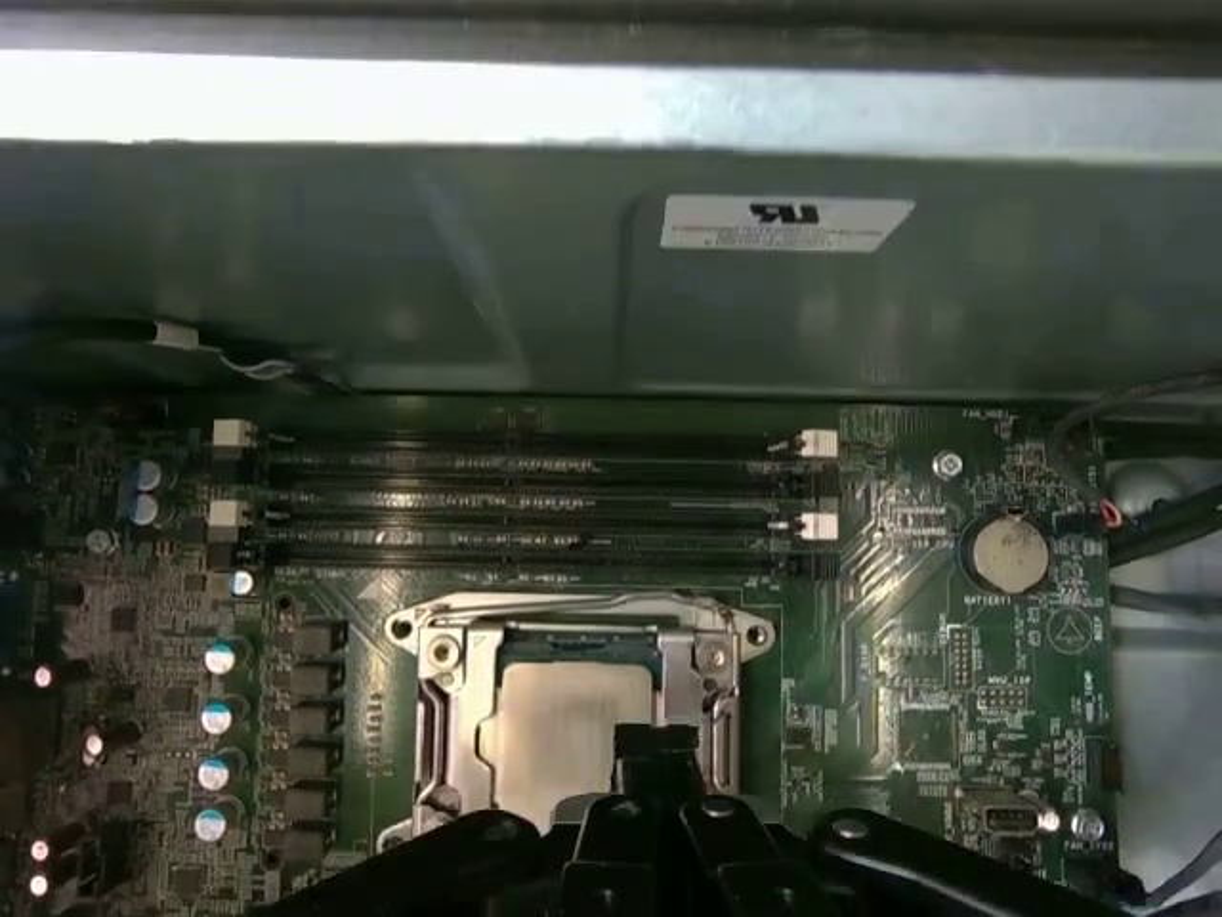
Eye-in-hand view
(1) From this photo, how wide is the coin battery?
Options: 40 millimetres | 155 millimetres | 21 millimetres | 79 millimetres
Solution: 21 millimetres
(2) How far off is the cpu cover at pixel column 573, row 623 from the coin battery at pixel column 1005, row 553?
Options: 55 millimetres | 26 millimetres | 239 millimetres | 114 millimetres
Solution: 114 millimetres
